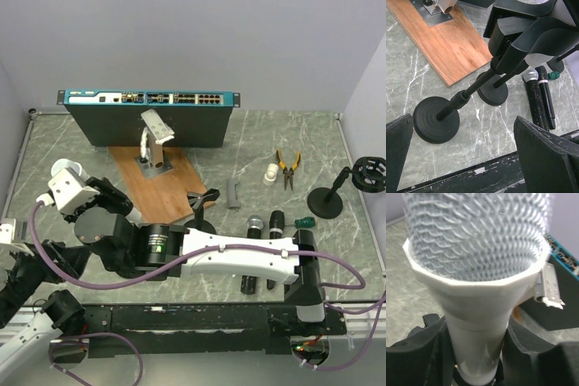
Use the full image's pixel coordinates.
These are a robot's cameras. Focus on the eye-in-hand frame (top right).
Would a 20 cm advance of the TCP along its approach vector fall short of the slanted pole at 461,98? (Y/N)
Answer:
N
